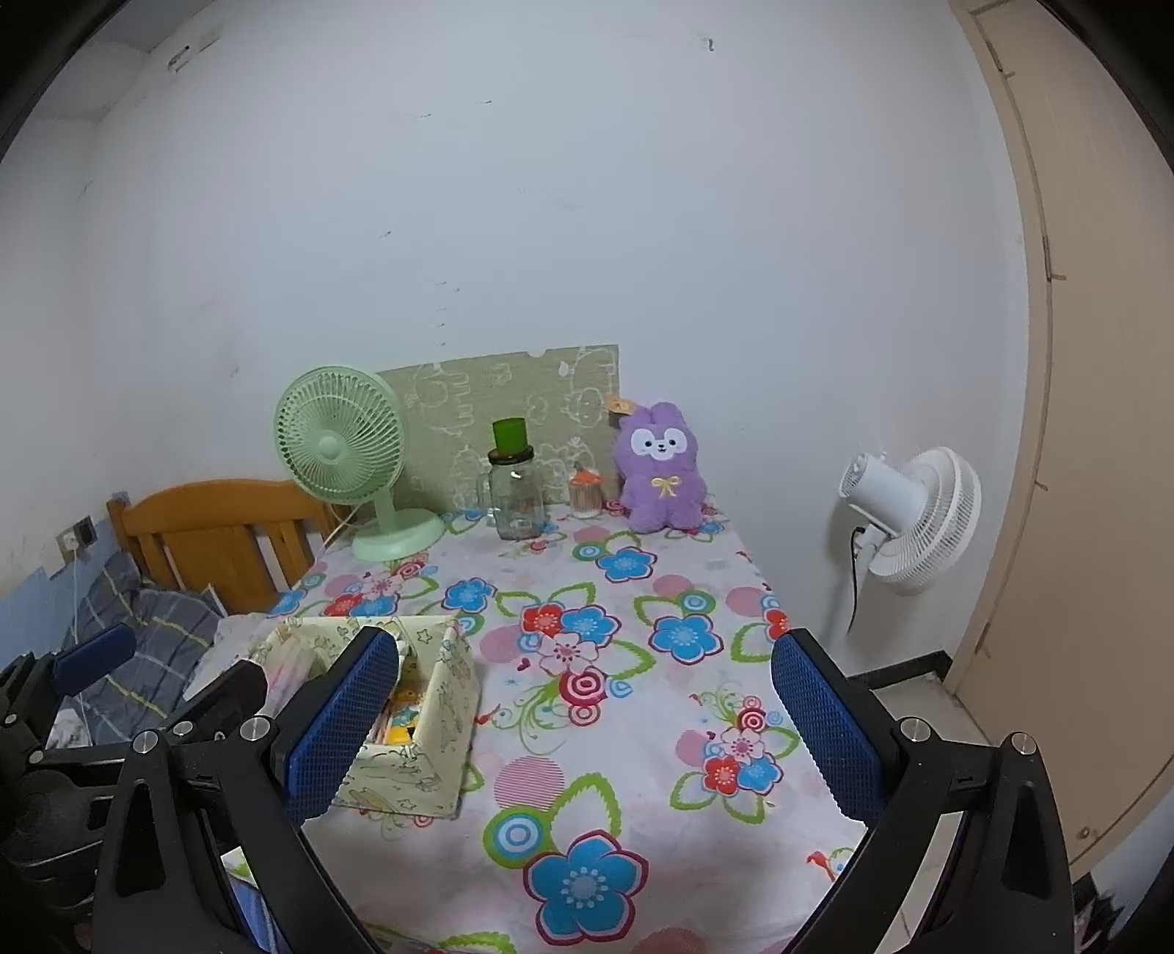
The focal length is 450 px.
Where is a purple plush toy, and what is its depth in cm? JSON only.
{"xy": [654, 452], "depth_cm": 71.3}
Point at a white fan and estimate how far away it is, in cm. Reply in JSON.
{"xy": [919, 508], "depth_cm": 64.2}
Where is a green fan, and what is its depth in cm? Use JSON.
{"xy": [340, 435], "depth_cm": 56.5}
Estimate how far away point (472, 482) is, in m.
0.84
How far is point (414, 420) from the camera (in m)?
0.80
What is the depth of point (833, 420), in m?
0.80
